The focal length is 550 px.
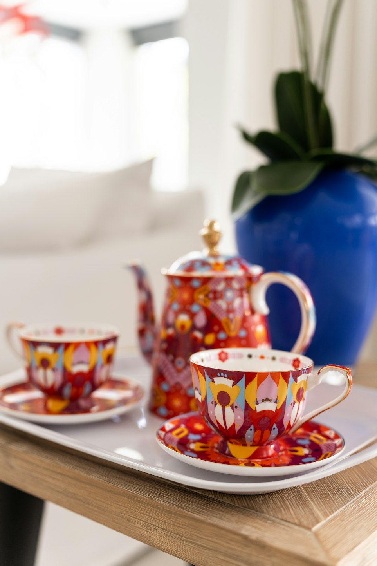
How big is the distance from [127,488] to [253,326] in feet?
0.67

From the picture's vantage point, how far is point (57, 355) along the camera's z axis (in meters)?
0.49

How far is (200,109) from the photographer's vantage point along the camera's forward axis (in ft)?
5.83

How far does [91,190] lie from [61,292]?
0.24 metres

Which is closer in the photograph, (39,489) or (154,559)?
(39,489)

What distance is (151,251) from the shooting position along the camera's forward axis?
1.19m

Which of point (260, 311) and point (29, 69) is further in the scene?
point (29, 69)

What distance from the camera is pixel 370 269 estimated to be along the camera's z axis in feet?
2.46

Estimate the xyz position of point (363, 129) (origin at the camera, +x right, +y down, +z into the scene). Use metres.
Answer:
(0.49, -0.43, 1.56)

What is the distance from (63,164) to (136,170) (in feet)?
11.7

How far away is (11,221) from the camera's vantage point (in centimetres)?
102

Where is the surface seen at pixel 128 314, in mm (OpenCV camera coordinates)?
(-120, 64, 1120)

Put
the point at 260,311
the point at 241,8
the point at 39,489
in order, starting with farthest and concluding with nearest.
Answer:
1. the point at 241,8
2. the point at 260,311
3. the point at 39,489

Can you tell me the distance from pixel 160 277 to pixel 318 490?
2.65 feet

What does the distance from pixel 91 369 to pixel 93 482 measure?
0.12 m

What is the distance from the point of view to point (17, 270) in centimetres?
96

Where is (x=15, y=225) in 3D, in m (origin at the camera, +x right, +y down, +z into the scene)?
(-0.32, -0.11, 1.02)

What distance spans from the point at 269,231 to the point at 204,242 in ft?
0.68

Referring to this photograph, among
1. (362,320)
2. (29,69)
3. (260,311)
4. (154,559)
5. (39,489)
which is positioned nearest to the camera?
(39,489)

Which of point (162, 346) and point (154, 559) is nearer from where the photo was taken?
point (162, 346)

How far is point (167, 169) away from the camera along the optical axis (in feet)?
14.8

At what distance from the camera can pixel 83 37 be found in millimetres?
4716

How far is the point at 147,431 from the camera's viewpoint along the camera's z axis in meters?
0.50
